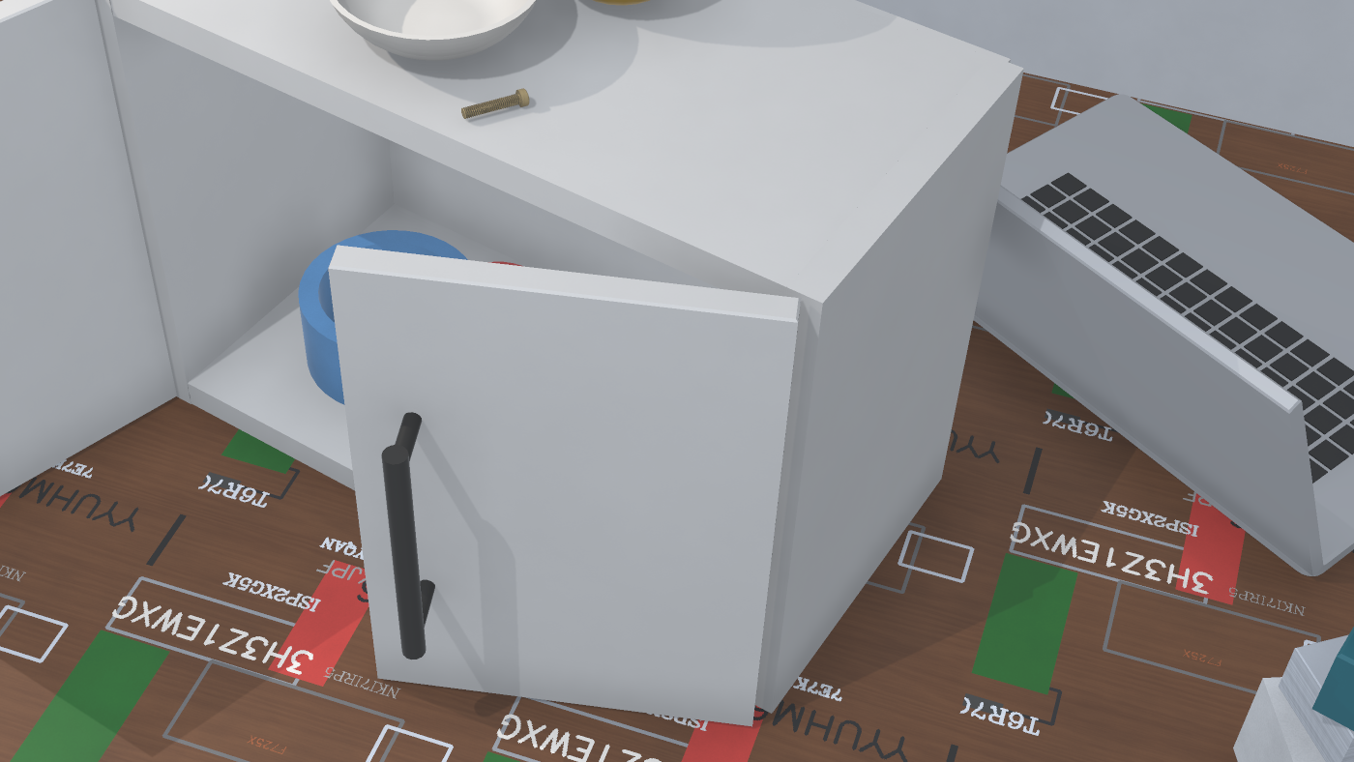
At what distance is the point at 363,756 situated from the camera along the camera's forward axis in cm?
93.6

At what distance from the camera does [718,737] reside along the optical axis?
95.1 cm

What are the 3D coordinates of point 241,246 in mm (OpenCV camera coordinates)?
(-239, -74, 1073)

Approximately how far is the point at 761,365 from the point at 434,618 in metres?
0.239

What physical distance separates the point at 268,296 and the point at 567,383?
37.2cm

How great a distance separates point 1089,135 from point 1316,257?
16.7cm

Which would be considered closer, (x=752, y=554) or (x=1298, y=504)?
(x=752, y=554)

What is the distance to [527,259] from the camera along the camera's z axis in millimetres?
1156

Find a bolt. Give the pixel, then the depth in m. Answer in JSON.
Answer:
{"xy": [497, 103], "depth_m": 0.838}

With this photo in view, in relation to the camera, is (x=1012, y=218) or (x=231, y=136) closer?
(x=1012, y=218)

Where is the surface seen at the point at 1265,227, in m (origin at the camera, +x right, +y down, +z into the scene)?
(0.366, -0.095, 1.216)

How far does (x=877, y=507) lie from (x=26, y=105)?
1.478ft

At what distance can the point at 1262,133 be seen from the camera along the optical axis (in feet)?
4.273

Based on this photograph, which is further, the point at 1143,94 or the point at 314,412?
the point at 1143,94

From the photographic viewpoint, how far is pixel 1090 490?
107.3 centimetres

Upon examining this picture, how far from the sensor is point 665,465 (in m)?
0.827

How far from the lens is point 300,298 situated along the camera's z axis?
41.87 inches

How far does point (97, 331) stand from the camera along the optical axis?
3.353ft
